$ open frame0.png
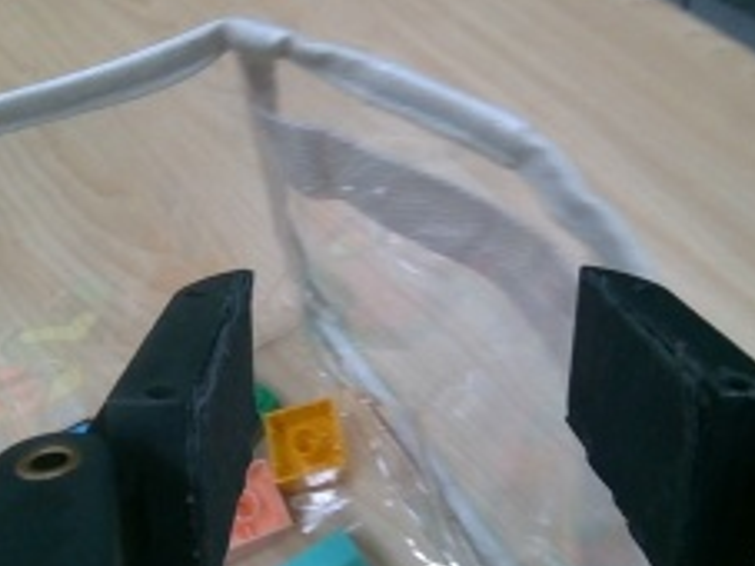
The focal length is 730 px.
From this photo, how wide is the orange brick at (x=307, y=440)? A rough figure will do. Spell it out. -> Thirty-five millimetres.
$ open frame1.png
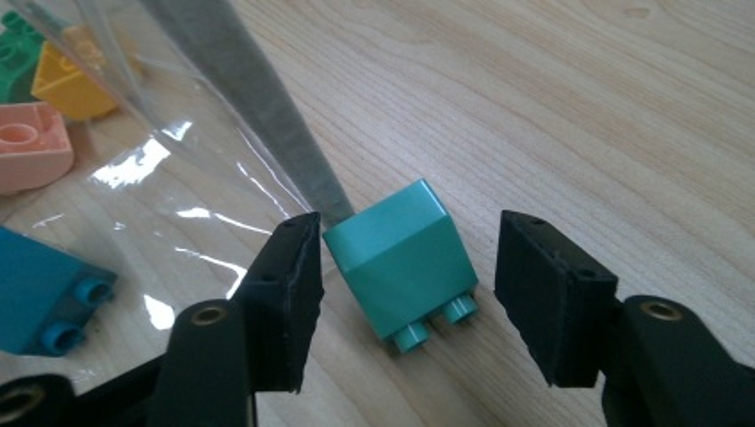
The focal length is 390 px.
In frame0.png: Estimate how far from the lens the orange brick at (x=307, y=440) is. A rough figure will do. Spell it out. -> Three hundred seventeen millimetres.
